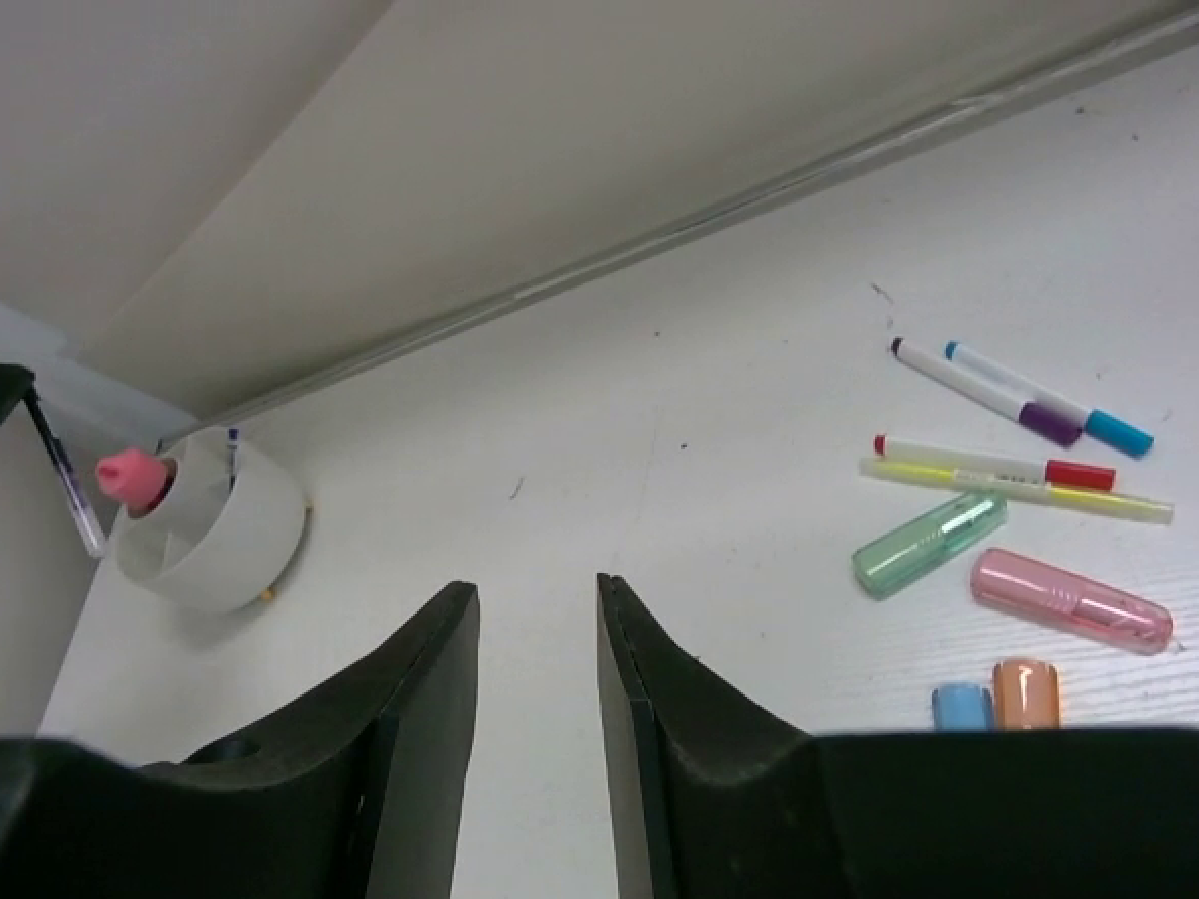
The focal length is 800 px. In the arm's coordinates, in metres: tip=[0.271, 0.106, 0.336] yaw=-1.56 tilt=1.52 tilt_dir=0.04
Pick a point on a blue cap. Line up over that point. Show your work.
Blue cap: pixel (1102, 426)
Going straight down, the gripper lands at: (893, 883)
Gap right in the image ≈ 0.158 m
Gap up in the image ≈ 0.199 m
Image right, in the arm's axes = (cos(yaw), sin(yaw)) = (cos(-1.56), sin(-1.56)) = (0.011, -1.000)
Image up, in the arm's axes = (-sin(yaw), cos(yaw)) = (1.000, 0.011)
Move = gap right × image right + gap up × image up = 0.158 × (0.011, -1.000) + 0.199 × (1.000, 0.011) = (0.201, -0.156) m
New position = tip + move = (0.271, 0.106) + (0.201, -0.156) = (0.472, -0.050) m
Length of the move = √(0.201² + (-0.156)²) = 0.254 m
Lined up already (within 0.02 m)? 0.254 ≥ 0.02, so no
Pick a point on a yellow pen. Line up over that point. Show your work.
Yellow pen: pixel (1090, 501)
Going straight down, the gripper lands at: (893, 883)
Gap right in the image ≈ 0.140 m
Gap up in the image ≈ 0.163 m
Image right, in the arm's axes = (cos(yaw), sin(yaw)) = (cos(-1.56), sin(-1.56)) = (0.011, -1.000)
Image up, in the arm's axes = (-sin(yaw), cos(yaw)) = (1.000, 0.011)
Move = gap right × image right + gap up × image up = 0.140 × (0.011, -1.000) + 0.163 × (1.000, 0.011) = (0.165, -0.138) m
New position = tip + move = (0.271, 0.106) + (0.165, -0.138) = (0.436, -0.032) m
Length of the move = √(0.165² + (-0.138)²) = 0.215 m
Lined up already (within 0.02 m)? 0.215 ≥ 0.02, so no
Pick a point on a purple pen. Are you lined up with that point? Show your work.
Purple pen: pixel (999, 399)
Going straight down, the gripper lands at: (893, 883)
Gap right in the image ≈ 0.120 m
Gap up in the image ≈ 0.235 m
Image right, in the arm's axes = (cos(yaw), sin(yaw)) = (cos(-1.56), sin(-1.56)) = (0.011, -1.000)
Image up, in the arm's axes = (-sin(yaw), cos(yaw)) = (1.000, 0.011)
Move = gap right × image right + gap up × image up = 0.120 × (0.011, -1.000) + 0.235 × (1.000, 0.011) = (0.236, -0.117) m
New position = tip + move = (0.271, 0.106) + (0.236, -0.117) = (0.507, -0.011) m
Length of the move = √(0.236² + (-0.117)²) = 0.263 m
Lined up (within 0.02 m)? 0.263 ≥ 0.02, so no
